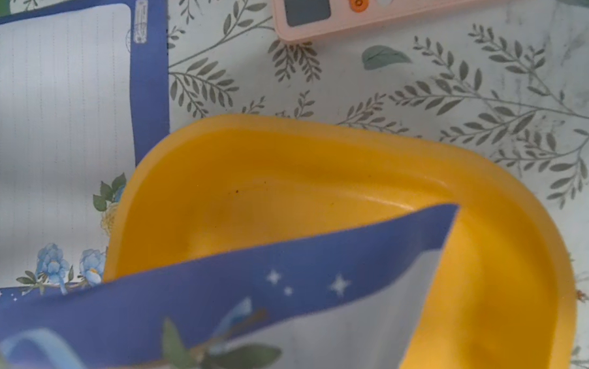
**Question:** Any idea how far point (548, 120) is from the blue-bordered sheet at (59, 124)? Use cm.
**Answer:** Approximately 25.5 centimetres.

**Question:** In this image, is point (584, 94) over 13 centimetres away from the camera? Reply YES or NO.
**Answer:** YES.

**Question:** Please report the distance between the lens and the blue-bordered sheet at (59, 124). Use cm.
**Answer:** Approximately 24.7 centimetres.

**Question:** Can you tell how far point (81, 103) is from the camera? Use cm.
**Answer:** Approximately 24.7 centimetres.

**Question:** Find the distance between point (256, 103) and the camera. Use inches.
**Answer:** Approximately 9.3 inches.

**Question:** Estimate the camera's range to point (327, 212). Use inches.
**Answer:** Approximately 8.7 inches.

